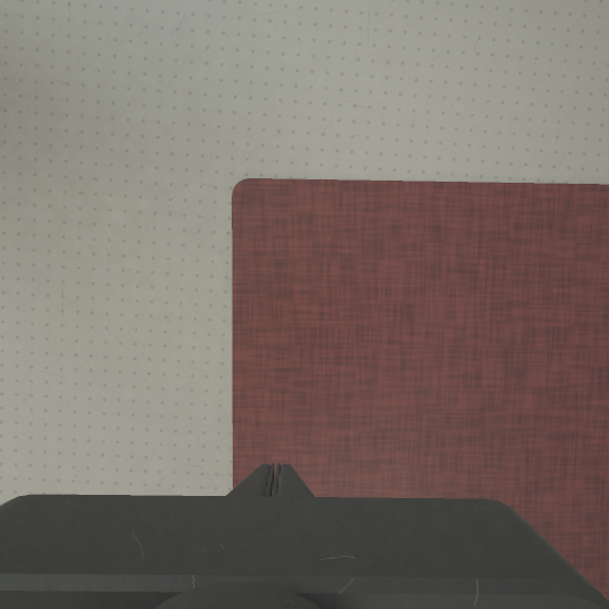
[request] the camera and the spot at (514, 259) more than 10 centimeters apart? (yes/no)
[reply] Yes
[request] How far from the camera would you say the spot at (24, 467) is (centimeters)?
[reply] 23.2 centimeters
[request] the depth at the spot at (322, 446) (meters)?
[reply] 0.235 meters
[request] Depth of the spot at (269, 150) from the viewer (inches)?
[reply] 8.8 inches
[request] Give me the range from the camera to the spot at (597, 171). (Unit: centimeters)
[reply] 22.8 centimeters
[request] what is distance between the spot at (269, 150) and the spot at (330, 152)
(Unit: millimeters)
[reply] 38 millimeters
